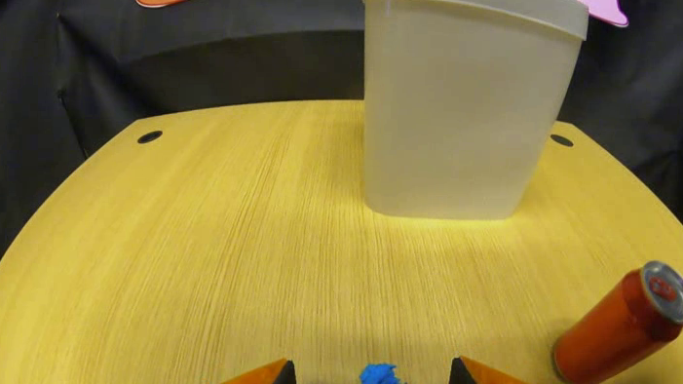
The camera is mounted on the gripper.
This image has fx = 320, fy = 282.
### Compute the depth of the spot at <303, 40> in camera coordinates. Use inches. Just the number.
21.6

### How far into the scene is the spot at <463, 99>, counting from the camera (inches)? Just the number.
8.6

### Depth-wise, the spot at <222, 254> or the spot at <542, 362>: which comes first?
spot at <542, 362>

### If you stretched a string from the spot at <222, 254> straight to the spot at <209, 126>, how long would it be (inches)? Just the number.
14.1

### Check whether the distance from the camera to the spot at <555, 354> exceeds 20 inches. True or false?
False.

### How much distance separates the camera from the spot at <142, 266> (inches)? Just the number.
9.6

### What's the 3D distance the spot at <542, 362> to the spot at <142, 266> (inches)? Just the number.
13.8

